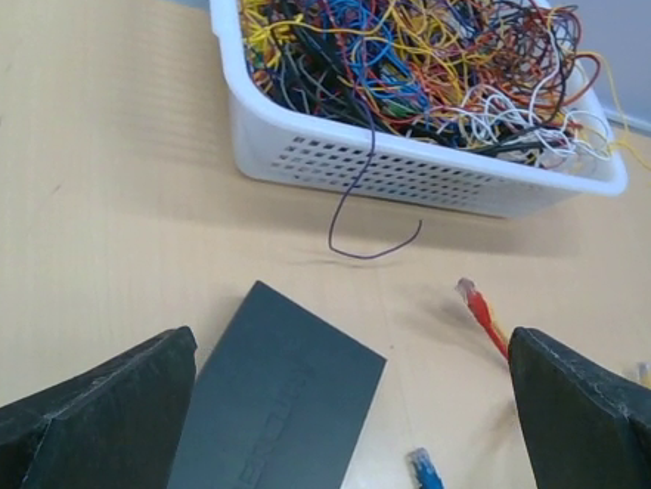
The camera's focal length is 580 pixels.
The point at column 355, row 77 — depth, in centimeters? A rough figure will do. 41 centimeters
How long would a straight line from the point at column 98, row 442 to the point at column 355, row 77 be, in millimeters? 344 millimeters
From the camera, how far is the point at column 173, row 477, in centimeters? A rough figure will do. 28 centimeters
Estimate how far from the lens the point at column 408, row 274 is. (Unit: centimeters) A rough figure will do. 45 centimeters
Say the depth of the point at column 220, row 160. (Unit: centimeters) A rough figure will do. 43 centimeters
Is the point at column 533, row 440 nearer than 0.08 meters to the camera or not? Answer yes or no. no
